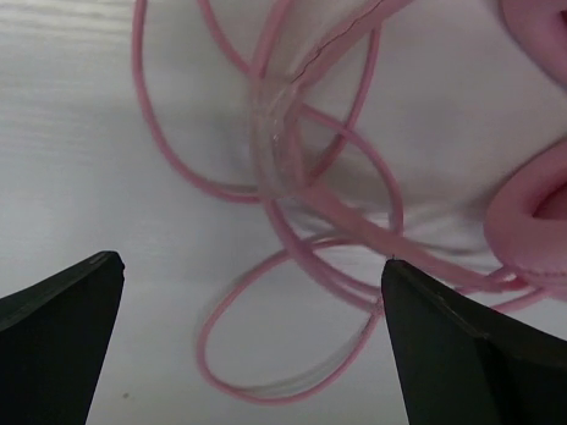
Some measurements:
camera-to-surface at (x=131, y=86) distance ... 0.214 metres
the surface at (x=478, y=199) camera depth ... 0.273 metres
Euclidean distance the surface at (x=131, y=86) to the surface at (x=208, y=266) ... 0.099 metres
